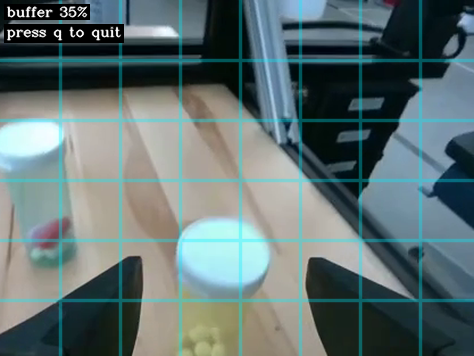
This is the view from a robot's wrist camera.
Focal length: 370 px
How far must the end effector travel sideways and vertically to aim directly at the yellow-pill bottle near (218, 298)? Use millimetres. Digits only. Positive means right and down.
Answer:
(-3, +2)
